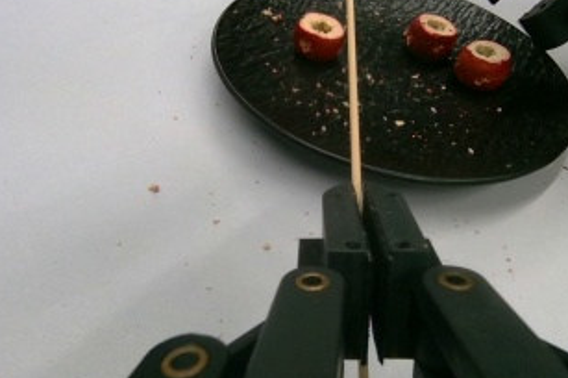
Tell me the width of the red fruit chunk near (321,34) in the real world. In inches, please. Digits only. 1.1
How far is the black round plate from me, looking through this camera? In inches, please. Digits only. 8.1
